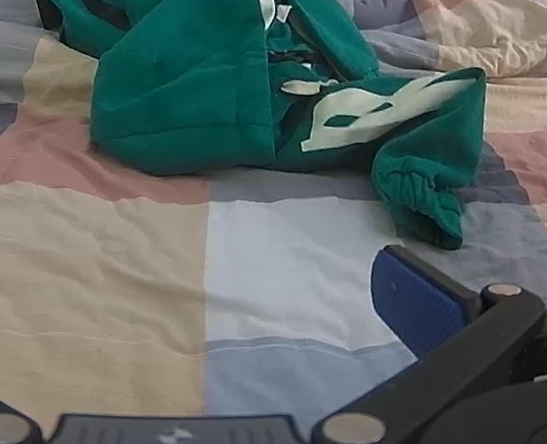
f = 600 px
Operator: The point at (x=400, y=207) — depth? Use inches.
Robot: Approximately 22.6 inches
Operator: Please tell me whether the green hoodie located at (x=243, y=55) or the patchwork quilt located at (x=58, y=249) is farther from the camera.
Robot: The green hoodie
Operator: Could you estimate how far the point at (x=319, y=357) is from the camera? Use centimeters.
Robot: Approximately 45.0 centimeters
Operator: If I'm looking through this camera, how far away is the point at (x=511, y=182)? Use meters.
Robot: Approximately 0.673 meters
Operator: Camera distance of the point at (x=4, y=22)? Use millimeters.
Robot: Approximately 843 millimeters
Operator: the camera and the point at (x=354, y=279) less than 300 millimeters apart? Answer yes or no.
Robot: No
